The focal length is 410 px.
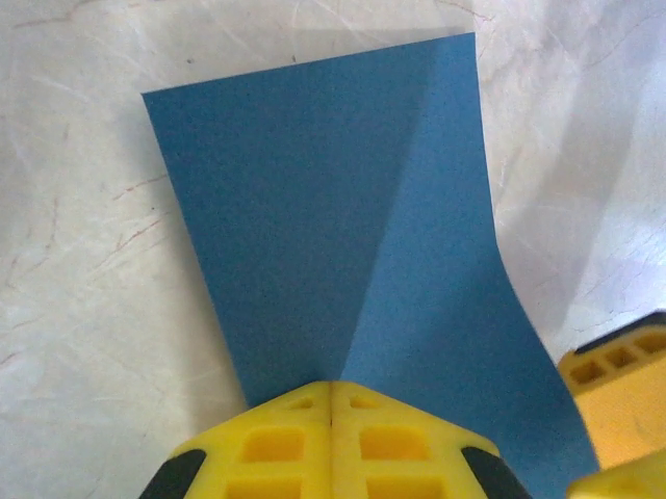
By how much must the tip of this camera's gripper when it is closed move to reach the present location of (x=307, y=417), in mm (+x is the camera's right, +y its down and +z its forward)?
(-4, -5, -19)

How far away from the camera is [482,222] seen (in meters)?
0.126

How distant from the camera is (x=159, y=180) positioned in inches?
2.66

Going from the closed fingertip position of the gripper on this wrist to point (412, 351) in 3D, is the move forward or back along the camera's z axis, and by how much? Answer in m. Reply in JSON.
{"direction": "forward", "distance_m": 0.020}

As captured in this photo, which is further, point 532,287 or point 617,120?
point 617,120

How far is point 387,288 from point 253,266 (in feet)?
0.127

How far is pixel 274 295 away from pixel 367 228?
0.094ft

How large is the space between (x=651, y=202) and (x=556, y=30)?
0.145 metres

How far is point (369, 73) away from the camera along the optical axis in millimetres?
92

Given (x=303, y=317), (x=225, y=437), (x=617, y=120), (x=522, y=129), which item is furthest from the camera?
(x=617, y=120)

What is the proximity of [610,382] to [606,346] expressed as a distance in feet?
0.069

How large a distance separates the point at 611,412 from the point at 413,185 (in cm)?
10.3

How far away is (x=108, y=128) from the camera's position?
6.2cm

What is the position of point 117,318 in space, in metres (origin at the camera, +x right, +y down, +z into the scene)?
(-0.034, 0.011, 0.066)

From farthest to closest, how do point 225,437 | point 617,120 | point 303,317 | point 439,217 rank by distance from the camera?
point 617,120 > point 439,217 > point 303,317 > point 225,437

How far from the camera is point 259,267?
0.080 metres

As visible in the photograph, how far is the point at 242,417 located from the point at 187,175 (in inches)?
1.74

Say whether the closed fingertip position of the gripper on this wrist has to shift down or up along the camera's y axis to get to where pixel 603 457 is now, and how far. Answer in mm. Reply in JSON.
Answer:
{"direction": "down", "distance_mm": 34}

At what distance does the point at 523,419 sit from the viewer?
14.4 centimetres

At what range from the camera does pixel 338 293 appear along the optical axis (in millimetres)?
93

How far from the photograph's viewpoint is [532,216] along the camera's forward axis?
146 millimetres

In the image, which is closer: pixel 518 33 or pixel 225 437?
pixel 225 437

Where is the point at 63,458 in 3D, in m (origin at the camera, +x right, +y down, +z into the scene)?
(-0.041, 0.032, 0.063)

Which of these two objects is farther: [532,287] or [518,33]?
[532,287]

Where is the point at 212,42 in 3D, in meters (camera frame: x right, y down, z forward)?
(-0.020, -0.036, 0.071)

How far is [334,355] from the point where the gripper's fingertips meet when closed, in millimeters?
11

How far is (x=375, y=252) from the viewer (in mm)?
99
